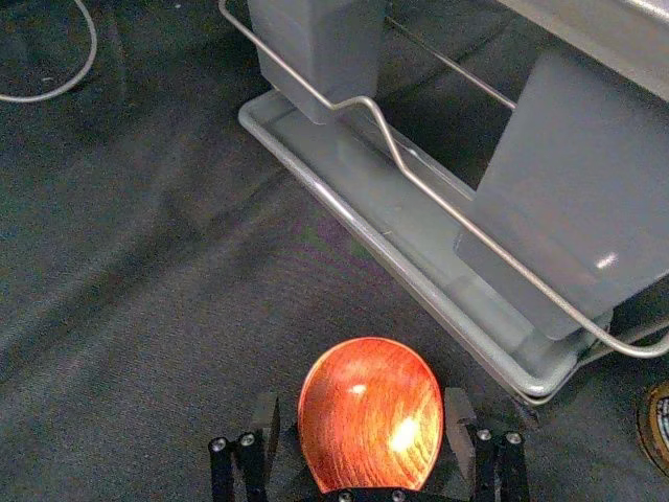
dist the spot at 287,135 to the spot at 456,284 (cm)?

13.9 centimeters

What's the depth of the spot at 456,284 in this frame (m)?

0.206 meters

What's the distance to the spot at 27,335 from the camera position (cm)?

21.7 centimeters

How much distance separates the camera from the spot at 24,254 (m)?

0.237 meters

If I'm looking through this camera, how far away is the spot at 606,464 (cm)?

17.9 centimeters

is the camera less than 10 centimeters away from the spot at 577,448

No

